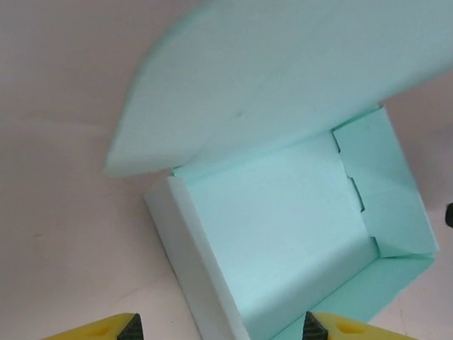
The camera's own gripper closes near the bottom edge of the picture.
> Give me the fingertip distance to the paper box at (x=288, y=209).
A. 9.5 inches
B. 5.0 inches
B
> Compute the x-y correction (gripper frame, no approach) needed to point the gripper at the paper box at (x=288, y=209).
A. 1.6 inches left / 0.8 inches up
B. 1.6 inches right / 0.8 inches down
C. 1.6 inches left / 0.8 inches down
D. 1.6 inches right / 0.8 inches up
B
